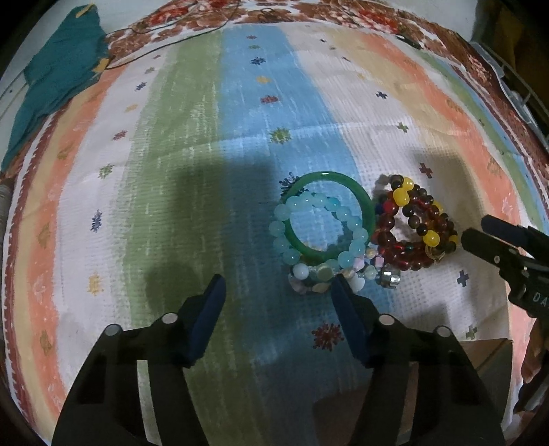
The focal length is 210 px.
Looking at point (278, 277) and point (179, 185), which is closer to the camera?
point (278, 277)

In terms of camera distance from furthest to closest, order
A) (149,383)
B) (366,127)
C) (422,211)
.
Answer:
(366,127), (422,211), (149,383)

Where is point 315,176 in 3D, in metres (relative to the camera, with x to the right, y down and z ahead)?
(0.030, -0.041, 0.169)

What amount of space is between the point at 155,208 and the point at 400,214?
20.7 cm

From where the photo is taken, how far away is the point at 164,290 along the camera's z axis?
0.131 metres

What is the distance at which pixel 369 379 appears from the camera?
0.114 m

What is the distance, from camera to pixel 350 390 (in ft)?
0.366

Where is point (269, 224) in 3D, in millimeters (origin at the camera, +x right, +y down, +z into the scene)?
(-6, -1, 153)

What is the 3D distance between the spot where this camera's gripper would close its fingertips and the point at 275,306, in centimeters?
1.9

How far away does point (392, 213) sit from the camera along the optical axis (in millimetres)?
146

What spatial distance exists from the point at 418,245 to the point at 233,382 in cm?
17.5

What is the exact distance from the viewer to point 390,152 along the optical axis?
180 millimetres

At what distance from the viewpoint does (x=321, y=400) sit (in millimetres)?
108

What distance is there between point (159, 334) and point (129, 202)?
141 mm

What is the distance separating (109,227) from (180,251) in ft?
0.266

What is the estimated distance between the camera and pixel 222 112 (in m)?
0.197

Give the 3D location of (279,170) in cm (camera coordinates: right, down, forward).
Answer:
(0.1, -4.7, 17.1)

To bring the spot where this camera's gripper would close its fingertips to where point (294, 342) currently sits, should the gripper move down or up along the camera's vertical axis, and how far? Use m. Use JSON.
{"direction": "down", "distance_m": 0.042}

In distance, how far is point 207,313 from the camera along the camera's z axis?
8.4 centimetres

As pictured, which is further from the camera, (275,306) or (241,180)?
(241,180)

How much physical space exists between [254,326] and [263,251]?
53 mm

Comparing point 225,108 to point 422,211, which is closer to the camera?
point 422,211

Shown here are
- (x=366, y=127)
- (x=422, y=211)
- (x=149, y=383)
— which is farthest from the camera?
(x=366, y=127)

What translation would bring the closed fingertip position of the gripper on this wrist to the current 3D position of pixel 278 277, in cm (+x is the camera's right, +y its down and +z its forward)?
(0.0, 0.0, 1.1)

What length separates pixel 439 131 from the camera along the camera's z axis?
0.199 metres

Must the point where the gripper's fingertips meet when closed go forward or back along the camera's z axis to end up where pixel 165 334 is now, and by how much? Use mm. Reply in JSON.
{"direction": "back", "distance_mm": 66}

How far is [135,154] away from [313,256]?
7.92 inches
